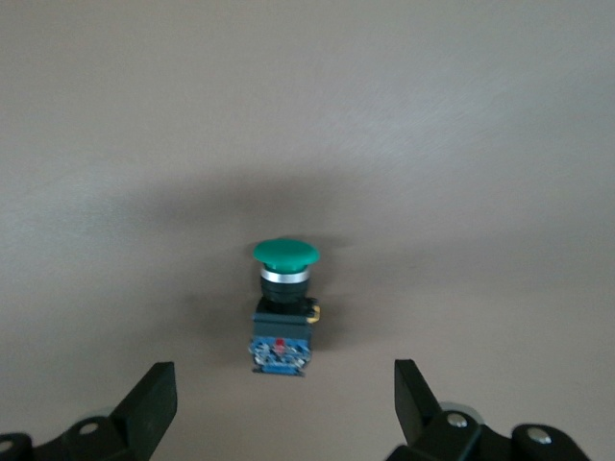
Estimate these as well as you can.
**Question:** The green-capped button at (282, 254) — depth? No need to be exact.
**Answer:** From where the picture was taken, the green-capped button at (282, 254) is about 22cm away.

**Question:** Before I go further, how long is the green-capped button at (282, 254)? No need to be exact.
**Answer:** Along its longest axis, the green-capped button at (282, 254) measures 4cm.

